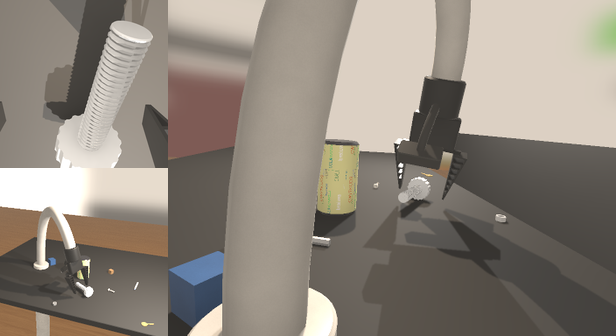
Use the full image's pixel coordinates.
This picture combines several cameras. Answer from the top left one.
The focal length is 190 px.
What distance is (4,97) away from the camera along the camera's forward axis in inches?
5.33

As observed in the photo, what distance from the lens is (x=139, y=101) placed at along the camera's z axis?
15.0 centimetres

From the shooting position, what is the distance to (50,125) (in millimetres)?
160

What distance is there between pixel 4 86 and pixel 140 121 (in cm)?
11.7

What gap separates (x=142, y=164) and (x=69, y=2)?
0.203 m

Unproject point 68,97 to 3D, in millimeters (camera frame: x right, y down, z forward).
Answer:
(-11, 10, 140)

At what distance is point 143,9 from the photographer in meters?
0.102

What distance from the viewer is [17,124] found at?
0.511ft

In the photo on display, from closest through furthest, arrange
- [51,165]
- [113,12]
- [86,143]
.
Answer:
[113,12]
[86,143]
[51,165]

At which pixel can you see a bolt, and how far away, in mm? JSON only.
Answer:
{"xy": [104, 101], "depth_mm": 100}

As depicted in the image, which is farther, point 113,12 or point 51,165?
point 51,165

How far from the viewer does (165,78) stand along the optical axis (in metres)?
0.136

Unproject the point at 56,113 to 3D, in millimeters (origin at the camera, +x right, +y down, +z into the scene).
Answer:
(-22, 23, 151)

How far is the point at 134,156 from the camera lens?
210 mm

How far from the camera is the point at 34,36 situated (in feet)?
0.351

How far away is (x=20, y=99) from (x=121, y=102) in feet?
0.246

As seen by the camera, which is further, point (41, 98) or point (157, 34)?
point (41, 98)

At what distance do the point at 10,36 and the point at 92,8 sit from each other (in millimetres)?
48
